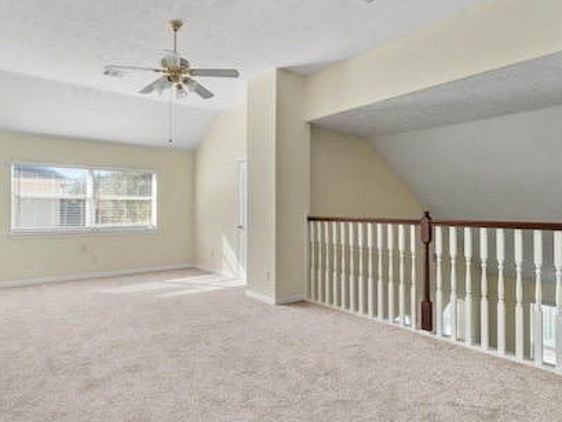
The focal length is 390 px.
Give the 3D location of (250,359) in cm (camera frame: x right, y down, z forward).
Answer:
(-25, 111, 292)

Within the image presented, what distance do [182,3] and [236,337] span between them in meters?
2.78

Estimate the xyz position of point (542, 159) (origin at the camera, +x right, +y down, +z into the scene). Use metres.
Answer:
(2.83, -0.57, 4.61)

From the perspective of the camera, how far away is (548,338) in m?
6.45

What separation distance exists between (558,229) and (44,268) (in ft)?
20.6

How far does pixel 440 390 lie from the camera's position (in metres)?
2.53

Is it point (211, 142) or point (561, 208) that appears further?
point (211, 142)

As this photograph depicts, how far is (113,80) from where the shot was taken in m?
4.71

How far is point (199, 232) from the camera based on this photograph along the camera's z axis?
7348mm

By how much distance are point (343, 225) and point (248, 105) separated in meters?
1.93

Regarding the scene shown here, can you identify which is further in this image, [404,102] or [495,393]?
[404,102]

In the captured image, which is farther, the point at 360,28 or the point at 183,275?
the point at 183,275

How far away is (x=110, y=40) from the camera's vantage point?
11.8ft

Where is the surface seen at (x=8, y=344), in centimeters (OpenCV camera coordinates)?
(-230, 112, 310)

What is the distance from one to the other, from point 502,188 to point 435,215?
1.34 metres

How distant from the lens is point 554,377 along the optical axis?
2790 millimetres

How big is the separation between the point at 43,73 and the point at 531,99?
5225 mm

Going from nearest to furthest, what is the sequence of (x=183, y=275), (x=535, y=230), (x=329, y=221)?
(x=535, y=230) < (x=329, y=221) < (x=183, y=275)

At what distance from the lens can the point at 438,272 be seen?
3.44 meters

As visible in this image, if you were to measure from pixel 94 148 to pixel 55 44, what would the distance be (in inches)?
111

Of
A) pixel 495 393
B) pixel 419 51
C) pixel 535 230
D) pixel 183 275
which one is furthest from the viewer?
pixel 183 275

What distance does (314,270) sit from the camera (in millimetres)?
4742

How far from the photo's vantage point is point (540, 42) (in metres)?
2.95
